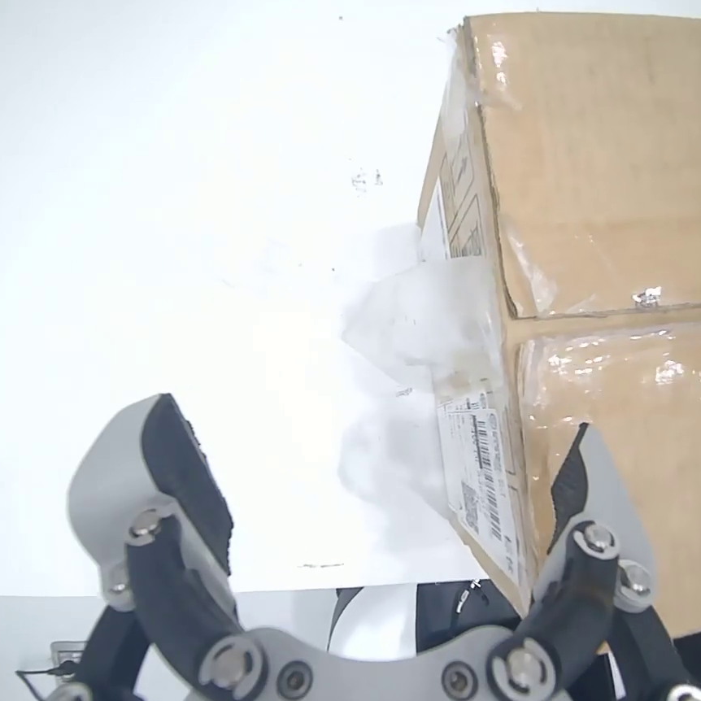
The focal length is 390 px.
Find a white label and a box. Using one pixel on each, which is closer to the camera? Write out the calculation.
White label: at (477, 470), depth ≈ 20.5 cm
Box: at (633, 178), depth ≈ 14.0 cm
Depths: 14.0 < 20.5
Answer: box
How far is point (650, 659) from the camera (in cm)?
7.2
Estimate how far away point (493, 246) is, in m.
0.141
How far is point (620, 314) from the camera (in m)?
0.141
